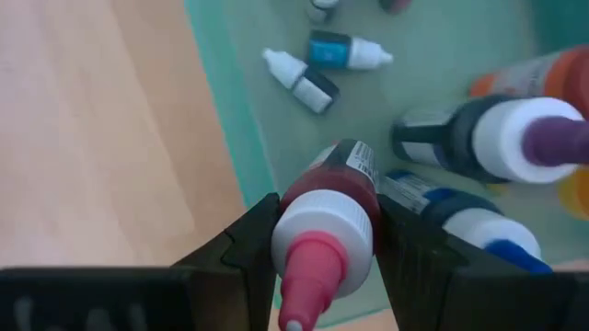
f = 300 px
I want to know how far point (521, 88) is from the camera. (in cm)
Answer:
14.3
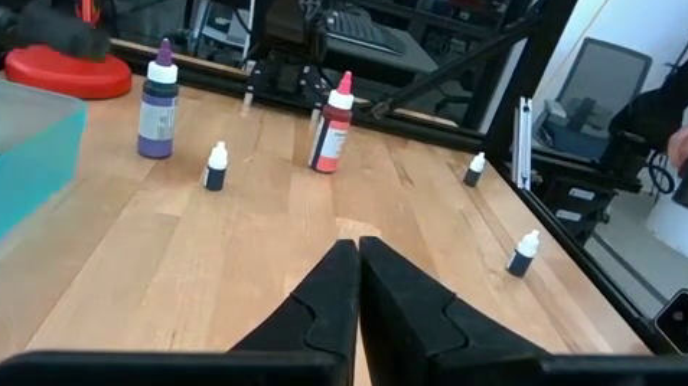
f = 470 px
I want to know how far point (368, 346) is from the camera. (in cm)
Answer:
9.3
